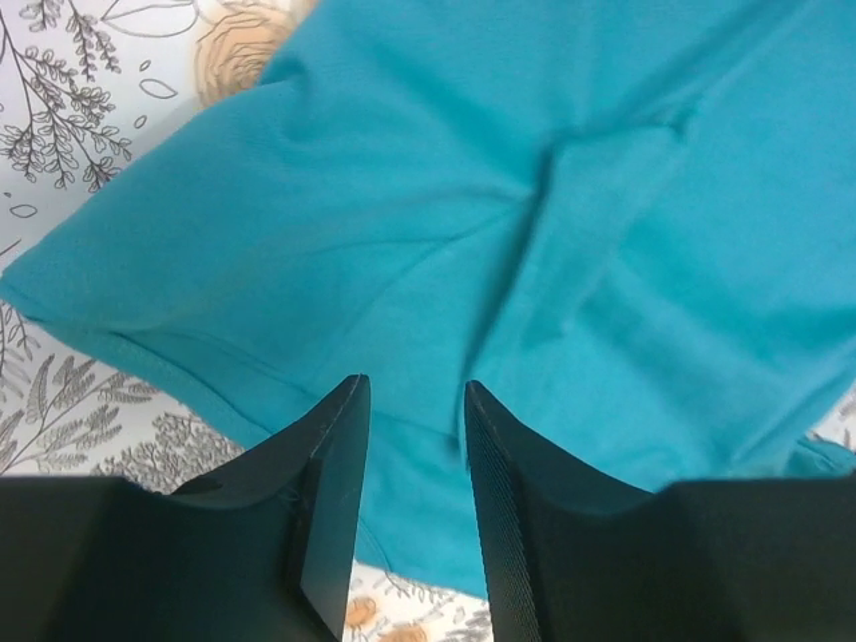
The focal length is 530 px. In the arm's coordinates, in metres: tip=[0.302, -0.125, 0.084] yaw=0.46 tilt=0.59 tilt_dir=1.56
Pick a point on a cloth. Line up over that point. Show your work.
Cloth: at (575, 206)
Where the gripper would land: (372, 324)
Gap right in the picture ≈ 0.069 m
Gap up in the picture ≈ 0.045 m
Picture right, in the arm's axes = (cos(yaw), sin(yaw)) = (cos(0.46), sin(0.46)) = (0.896, 0.444)
Picture up, in the arm's axes = (-sin(yaw), cos(yaw)) = (-0.444, 0.896)
Move = gap right × picture right + gap up × picture up = 0.069 × (0.896, 0.444) + 0.045 × (-0.444, 0.896) = (0.042, 0.071) m
Target = tip + move = (0.302, -0.125) + (0.042, 0.071) = (0.344, -0.054) m
Distance to move = √(0.042² + 0.071²) = 0.082 m
Lined up to begin with (within 0.02 m)? 0.082 ≥ 0.02, so no
